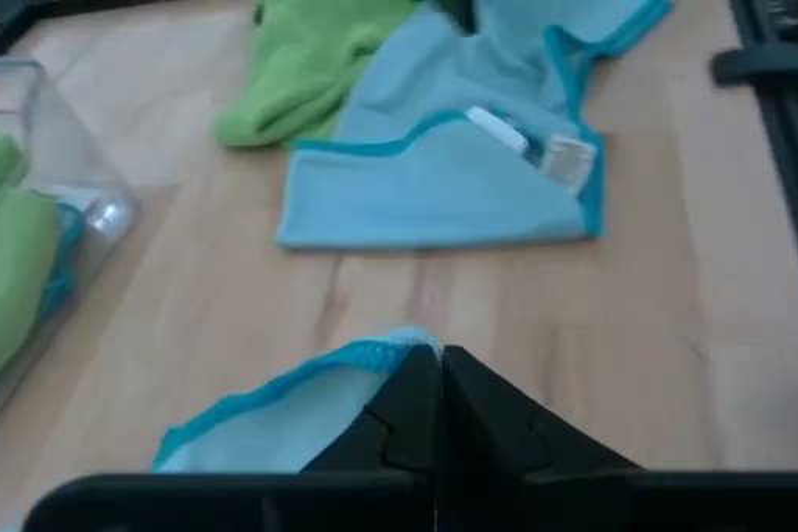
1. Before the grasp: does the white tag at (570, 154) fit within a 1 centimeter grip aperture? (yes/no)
no
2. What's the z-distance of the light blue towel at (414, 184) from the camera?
about 30.7 centimeters
